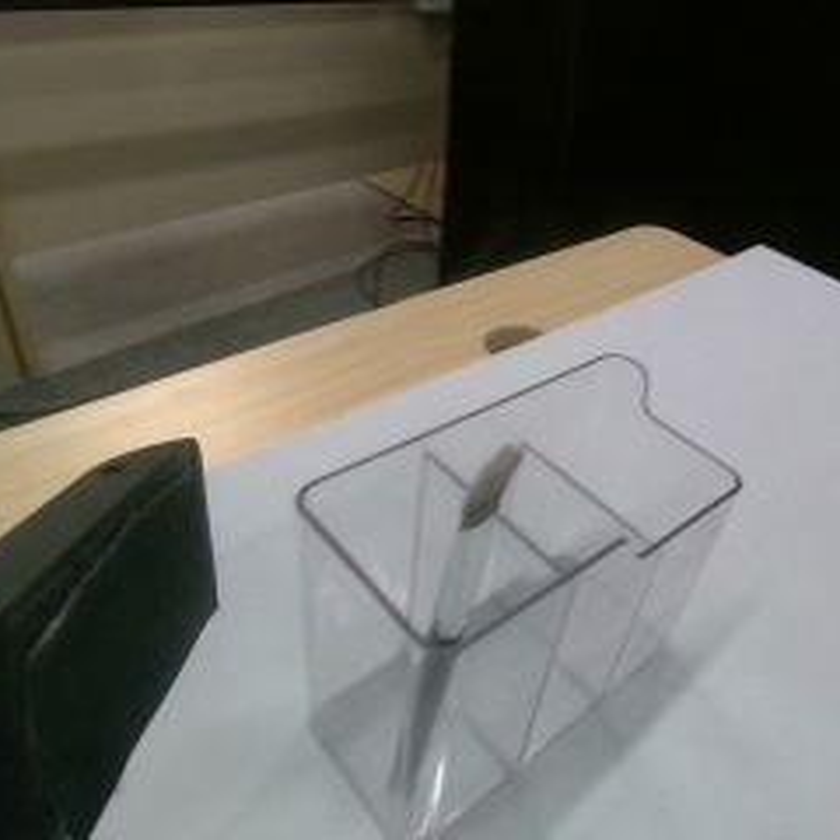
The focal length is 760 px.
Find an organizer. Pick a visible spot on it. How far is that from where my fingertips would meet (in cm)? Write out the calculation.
Where the fingertips would meet: at (541, 470), depth ≈ 11.4 cm
Organizer: at (435, 708), depth ≈ 17.3 cm
Forward = object depth - fingertip depth = 17.3 - 11.4 = 5.9 cm
Right of the fingertips ≈ -1.9 cm
Down from the fingertips ≈ 5.8 cm
Distance = √(forward² + right² + down²) = √(5.9² + (-1.9)² + 5.8²) = 8.5 cm
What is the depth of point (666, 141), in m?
1.257
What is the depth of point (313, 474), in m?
0.337
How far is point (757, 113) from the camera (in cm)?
111.3
